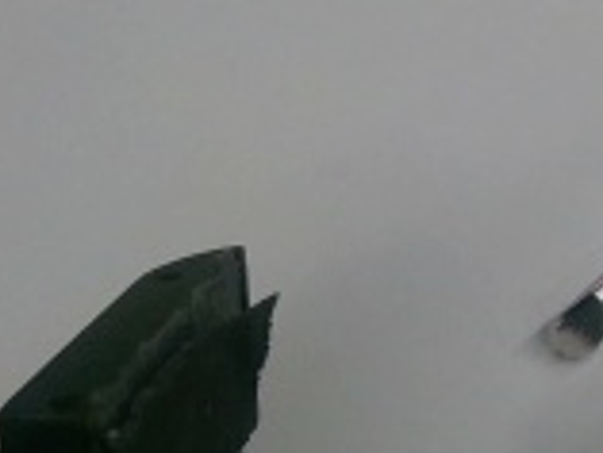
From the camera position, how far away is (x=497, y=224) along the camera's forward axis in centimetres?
20.2

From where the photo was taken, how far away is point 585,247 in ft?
0.643

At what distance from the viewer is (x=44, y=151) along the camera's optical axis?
0.743ft

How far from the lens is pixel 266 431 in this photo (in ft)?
0.582

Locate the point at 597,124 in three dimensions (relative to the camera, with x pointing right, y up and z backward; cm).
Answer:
(8.1, 2.8, -21.9)

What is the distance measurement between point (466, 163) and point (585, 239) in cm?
3.7

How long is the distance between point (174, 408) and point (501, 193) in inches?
5.72

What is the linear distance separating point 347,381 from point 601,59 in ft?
0.407

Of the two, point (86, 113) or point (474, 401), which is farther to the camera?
point (86, 113)

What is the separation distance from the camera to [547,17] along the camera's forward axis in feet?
0.802

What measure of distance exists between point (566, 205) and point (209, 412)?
0.467 feet

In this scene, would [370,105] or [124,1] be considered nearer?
[370,105]

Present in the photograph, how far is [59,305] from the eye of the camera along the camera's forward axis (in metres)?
0.199

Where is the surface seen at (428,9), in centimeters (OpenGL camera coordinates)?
(3.9, 6.5, -25.0)

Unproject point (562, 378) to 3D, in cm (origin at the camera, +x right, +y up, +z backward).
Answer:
(5.8, -3.4, -17.7)

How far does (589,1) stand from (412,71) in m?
0.064

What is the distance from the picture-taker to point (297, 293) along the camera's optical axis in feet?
0.643

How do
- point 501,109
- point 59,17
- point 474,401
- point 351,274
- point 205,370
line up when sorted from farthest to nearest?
point 59,17
point 501,109
point 351,274
point 474,401
point 205,370

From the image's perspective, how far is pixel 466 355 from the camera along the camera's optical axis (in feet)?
0.599

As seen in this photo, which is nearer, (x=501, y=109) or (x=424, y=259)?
(x=424, y=259)

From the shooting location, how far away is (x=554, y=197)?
206 mm

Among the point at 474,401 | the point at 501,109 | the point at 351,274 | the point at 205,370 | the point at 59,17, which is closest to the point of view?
the point at 205,370

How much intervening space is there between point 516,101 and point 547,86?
11 millimetres
